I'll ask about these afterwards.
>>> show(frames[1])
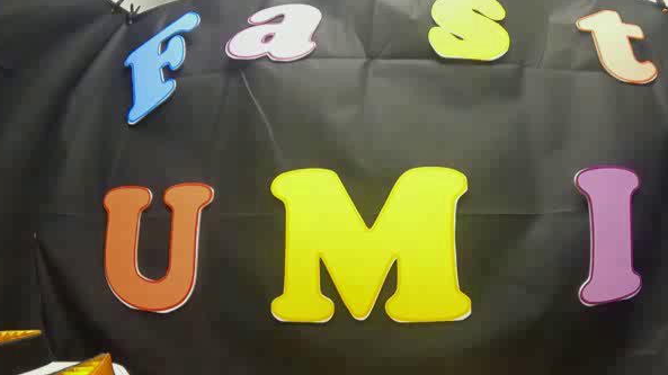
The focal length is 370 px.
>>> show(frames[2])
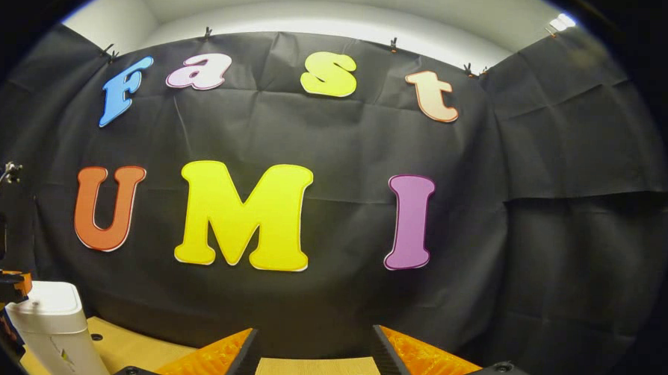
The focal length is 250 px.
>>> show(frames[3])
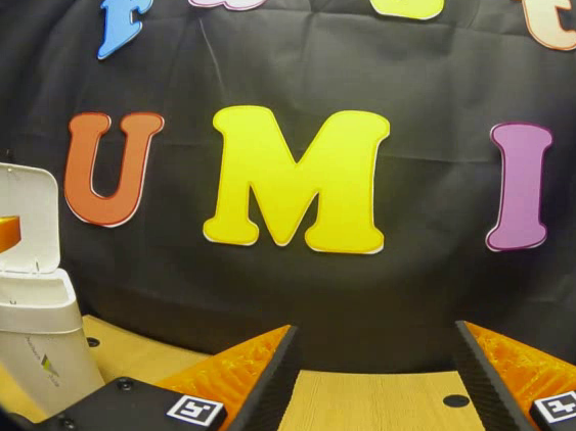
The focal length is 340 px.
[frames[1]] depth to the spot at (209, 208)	69.4 cm
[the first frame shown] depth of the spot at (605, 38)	68.1 cm
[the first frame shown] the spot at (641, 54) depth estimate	64.2 cm
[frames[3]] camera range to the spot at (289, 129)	63.2 cm
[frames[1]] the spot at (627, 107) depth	60.2 cm
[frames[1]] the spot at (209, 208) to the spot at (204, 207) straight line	1.4 cm
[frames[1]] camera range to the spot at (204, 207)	69.6 cm
